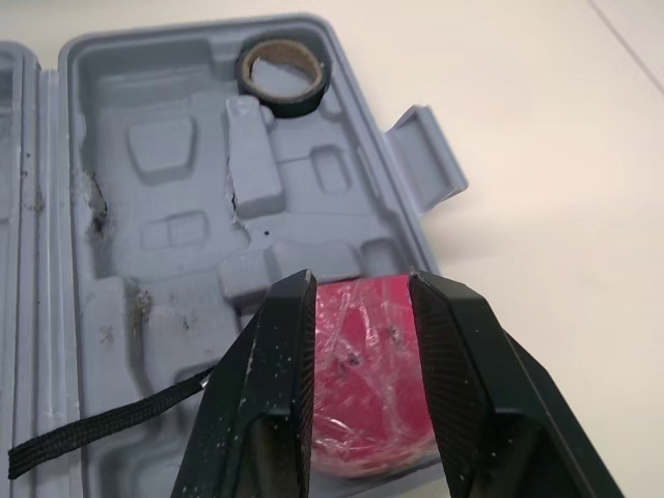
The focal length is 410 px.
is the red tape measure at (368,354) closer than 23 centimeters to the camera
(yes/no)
Yes
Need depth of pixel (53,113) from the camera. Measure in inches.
6.1 inches
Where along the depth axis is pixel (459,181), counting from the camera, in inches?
5.5 inches
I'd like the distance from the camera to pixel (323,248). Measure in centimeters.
14.3 centimeters
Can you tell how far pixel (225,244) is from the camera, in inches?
6.0 inches
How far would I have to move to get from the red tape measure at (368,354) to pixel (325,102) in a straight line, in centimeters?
11.7 centimeters
